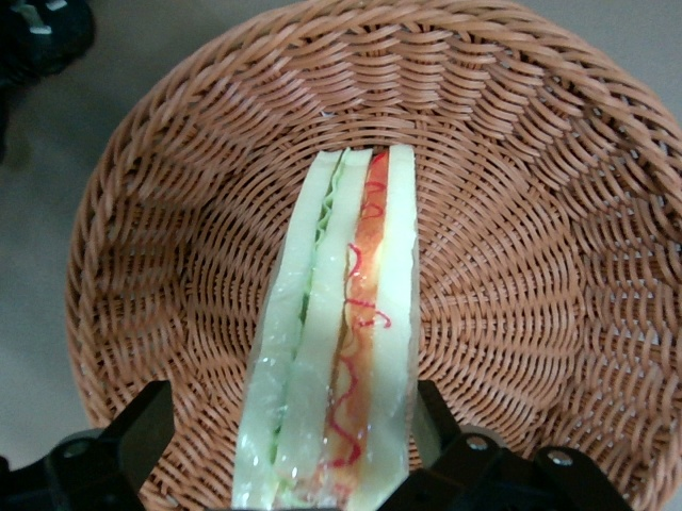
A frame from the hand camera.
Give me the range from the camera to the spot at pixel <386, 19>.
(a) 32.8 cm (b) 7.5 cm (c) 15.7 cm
(c)
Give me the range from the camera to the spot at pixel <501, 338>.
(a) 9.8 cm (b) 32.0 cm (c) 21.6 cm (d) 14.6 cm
(c)
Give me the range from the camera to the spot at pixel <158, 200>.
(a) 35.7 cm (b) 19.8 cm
(b)
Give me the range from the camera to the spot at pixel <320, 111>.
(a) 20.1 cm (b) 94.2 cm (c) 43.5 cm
(a)
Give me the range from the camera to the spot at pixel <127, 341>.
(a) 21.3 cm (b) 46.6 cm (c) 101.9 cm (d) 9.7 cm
(a)
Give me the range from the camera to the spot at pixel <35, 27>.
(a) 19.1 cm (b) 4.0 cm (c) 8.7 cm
(a)
